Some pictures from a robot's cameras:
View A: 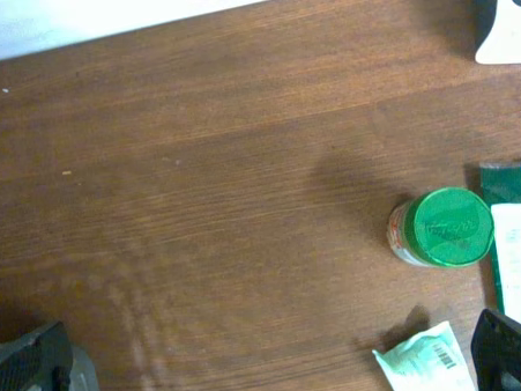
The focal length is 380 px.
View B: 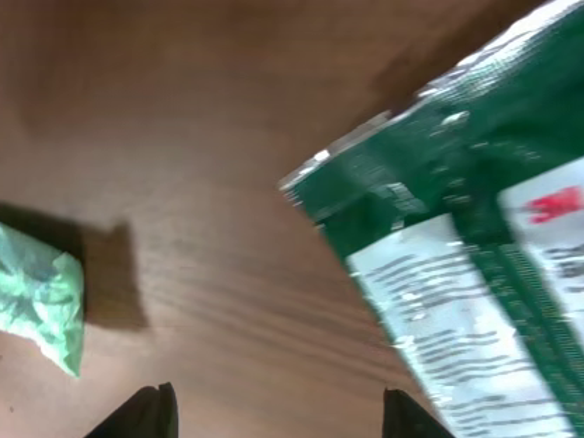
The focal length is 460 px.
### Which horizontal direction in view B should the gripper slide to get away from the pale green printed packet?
right

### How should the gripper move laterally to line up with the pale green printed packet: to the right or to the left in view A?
right

